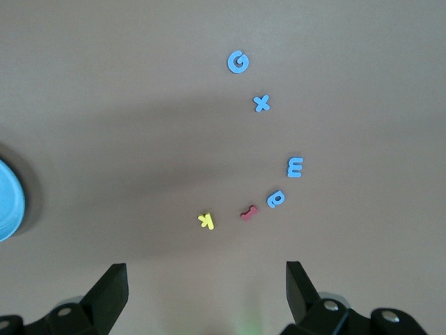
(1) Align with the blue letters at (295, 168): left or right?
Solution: Right
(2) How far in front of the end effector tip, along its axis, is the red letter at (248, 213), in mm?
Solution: 337 mm
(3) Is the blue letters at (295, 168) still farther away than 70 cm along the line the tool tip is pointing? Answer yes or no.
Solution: No
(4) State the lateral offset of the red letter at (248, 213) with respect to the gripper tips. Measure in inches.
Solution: Right 2.3 in
